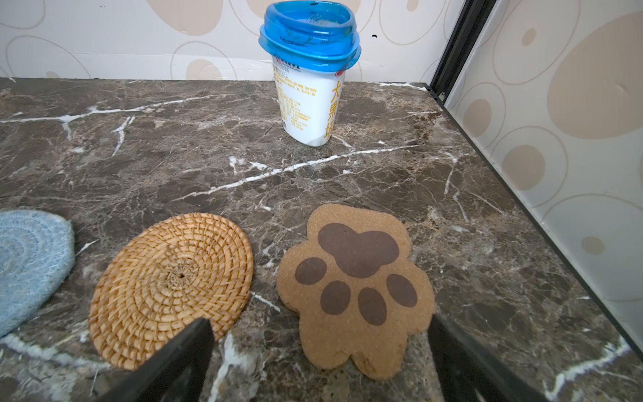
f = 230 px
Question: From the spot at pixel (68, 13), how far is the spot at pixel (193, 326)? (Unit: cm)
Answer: 46.8 cm

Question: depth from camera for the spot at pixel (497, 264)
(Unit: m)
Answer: 0.195 m

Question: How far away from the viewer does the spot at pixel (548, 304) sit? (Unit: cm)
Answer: 17.7 cm

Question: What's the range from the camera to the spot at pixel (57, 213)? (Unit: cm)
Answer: 19.2 cm

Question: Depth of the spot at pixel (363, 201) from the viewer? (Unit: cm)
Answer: 22.7 cm

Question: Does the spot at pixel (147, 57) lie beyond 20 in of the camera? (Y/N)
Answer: N

